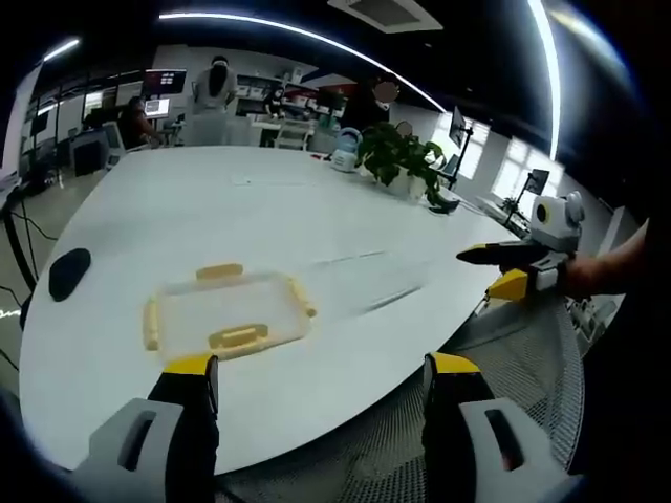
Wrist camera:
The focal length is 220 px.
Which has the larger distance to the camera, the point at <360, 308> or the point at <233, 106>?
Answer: the point at <233, 106>
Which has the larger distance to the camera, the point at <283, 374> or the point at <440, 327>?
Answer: the point at <440, 327>
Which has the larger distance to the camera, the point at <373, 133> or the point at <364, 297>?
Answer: the point at <373, 133>
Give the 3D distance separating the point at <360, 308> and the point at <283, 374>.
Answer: 5.7 inches
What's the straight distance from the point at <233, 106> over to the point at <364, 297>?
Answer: 132.4 inches
